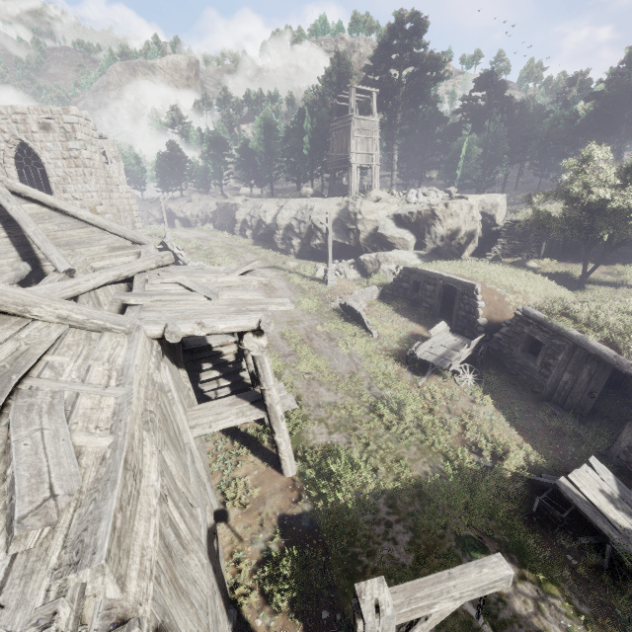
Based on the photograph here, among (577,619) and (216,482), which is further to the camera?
(216,482)

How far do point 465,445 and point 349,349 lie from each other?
20.6 ft

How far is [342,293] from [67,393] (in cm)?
1769

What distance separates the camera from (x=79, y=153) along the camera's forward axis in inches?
673

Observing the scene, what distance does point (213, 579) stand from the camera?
5.16 m

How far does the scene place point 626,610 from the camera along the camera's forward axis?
6383mm

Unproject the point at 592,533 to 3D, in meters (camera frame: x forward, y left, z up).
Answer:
(7.66, -6.72, -5.28)

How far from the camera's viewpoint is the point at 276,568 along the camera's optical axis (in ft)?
21.6

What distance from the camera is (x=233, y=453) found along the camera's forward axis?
31.1 ft

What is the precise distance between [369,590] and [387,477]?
6.59 metres

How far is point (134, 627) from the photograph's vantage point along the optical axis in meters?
2.26

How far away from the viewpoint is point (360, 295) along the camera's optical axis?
1920 cm

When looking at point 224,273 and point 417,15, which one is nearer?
point 224,273

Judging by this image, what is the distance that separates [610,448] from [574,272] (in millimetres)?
14736

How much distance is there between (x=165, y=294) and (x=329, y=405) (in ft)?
21.7

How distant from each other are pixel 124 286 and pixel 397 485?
43.2 ft

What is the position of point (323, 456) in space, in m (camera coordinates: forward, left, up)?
(9.39, -0.22, -4.18)

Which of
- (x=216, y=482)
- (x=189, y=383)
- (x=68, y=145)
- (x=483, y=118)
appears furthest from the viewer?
(x=483, y=118)

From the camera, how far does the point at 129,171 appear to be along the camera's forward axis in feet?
243

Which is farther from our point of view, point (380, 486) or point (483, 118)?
point (483, 118)

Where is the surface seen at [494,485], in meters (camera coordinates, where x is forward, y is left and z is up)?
(8.67, -4.89, -4.65)

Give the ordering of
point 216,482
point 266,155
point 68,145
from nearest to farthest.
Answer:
point 216,482
point 68,145
point 266,155

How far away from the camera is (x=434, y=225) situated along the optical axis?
72.3 feet
